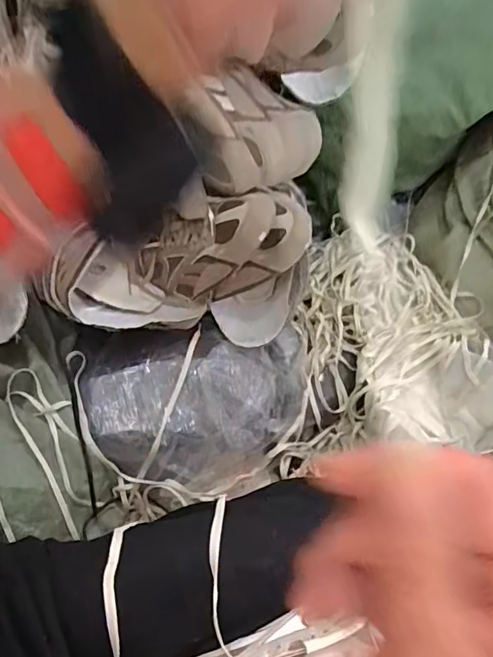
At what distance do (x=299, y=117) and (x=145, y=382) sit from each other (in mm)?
404

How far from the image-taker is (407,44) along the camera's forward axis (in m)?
0.883

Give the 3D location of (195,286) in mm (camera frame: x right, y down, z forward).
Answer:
(-80, -49, 767)

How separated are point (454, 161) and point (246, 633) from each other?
105.6 centimetres

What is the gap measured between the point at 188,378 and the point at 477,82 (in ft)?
2.296

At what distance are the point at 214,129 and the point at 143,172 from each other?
100 mm

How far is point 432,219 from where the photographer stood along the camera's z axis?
1.117 meters

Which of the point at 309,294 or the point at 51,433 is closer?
the point at 51,433

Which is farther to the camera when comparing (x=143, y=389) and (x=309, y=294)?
(x=309, y=294)

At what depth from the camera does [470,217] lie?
106.7cm

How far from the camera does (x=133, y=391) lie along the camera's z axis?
28.23 inches

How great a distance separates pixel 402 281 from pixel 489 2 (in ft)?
1.280

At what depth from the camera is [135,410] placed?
0.709 m

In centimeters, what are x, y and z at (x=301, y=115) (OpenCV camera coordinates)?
(6.4, -26.1, 75.5)

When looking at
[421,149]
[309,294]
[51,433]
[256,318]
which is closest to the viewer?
[51,433]

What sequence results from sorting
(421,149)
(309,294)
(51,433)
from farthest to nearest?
(421,149)
(309,294)
(51,433)

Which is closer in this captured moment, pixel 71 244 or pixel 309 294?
pixel 71 244

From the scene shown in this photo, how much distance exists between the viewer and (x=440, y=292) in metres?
1.032

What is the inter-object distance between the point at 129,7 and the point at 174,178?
17.4cm

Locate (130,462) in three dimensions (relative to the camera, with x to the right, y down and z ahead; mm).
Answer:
(-171, 199, 704)

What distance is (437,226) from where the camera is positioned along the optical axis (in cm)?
110.1

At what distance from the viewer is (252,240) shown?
0.698m

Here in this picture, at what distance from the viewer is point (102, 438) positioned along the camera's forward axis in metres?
0.698
